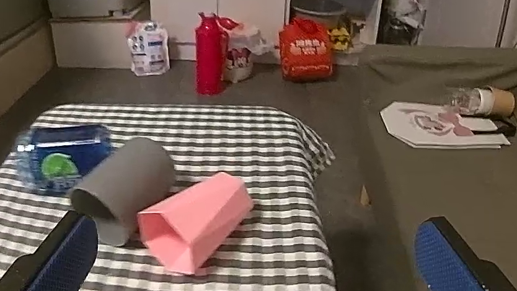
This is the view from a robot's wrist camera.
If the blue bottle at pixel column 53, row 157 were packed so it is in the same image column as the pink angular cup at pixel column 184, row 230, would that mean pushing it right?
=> Yes.
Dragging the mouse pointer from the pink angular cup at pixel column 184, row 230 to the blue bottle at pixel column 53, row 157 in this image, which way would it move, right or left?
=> Left.
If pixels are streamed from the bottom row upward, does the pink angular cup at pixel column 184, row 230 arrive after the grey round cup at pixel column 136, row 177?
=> No.
